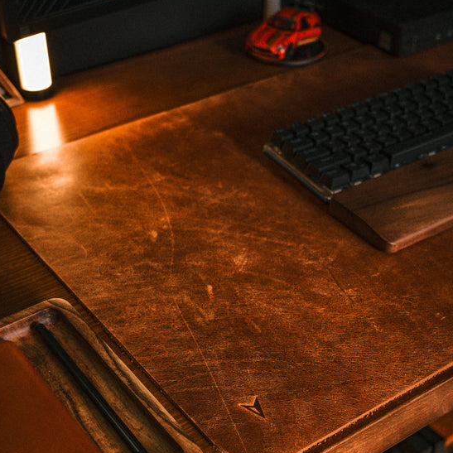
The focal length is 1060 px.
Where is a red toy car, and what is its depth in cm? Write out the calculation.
Position in the image: (288, 37)
Edge pixels: (246, 45), (321, 31)
Size in pixels = √((321 - 246)² + (45 - 31)²) = 76 px
Real size ≈ 10.9 cm
Distance from the camera = focal length × real size / size in pixels = 1060 × 10.9 / 76 = 152.0 cm
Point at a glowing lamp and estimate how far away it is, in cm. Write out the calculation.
Position in the image: (33, 65)
Edge pixels: (31, 36), (36, 94)
Size in pixels = √((36 - 31)² + (94 - 36)²) = 58 px
Real size ≈ 8.0 cm
Distance from the camera = focal length × real size / size in pixels = 1060 × 8.0 / 58 = 146.2 cm
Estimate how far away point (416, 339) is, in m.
1.114
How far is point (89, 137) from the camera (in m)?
1.378
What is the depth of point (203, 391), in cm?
107.2
